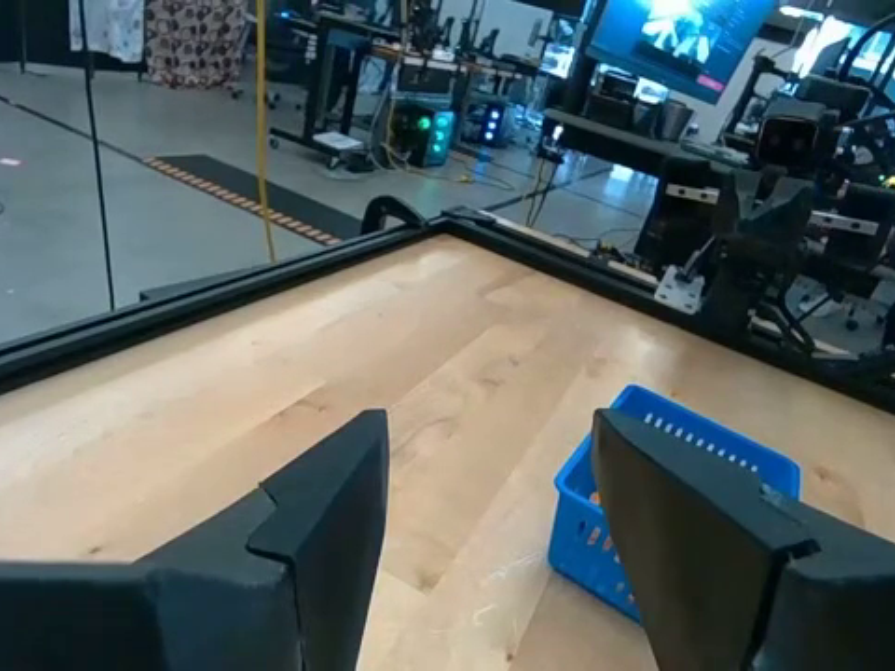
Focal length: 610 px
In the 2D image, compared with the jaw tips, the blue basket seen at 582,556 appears lower.
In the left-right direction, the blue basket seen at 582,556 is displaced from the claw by 0.062 metres right.
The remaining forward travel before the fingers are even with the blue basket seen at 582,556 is 0.149 metres.
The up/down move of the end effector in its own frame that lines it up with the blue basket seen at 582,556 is 0.147 metres down.
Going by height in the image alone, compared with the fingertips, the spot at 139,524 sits lower.
